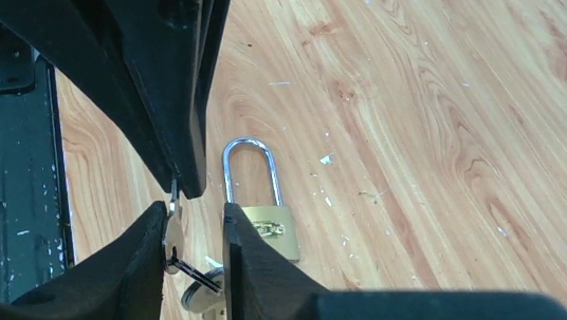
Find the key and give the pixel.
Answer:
(174, 228)

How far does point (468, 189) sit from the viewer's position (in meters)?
0.439

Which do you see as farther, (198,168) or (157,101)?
(198,168)

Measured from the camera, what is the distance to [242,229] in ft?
0.382

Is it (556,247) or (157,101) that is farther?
(556,247)

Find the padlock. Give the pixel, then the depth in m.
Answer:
(268, 221), 0.363 m

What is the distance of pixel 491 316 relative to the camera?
3.6 centimetres

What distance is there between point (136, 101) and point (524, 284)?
387 millimetres

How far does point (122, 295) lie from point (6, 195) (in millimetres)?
325

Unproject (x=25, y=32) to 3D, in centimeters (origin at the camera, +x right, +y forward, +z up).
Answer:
(-5.2, 8.4, 2.6)

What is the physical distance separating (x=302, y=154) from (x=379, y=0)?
24.9cm

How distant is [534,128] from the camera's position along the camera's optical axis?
0.497 m

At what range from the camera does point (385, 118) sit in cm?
46.2

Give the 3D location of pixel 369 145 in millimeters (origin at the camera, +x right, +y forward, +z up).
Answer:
(78, 441, 14)

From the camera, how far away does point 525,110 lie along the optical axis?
1.665 ft

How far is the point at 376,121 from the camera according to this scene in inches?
18.01

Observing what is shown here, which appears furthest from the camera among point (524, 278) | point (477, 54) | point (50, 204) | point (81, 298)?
point (477, 54)

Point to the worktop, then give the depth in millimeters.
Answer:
(459,114), 485 millimeters

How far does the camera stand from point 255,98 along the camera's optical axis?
0.441 m

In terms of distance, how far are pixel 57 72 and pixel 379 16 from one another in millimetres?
359
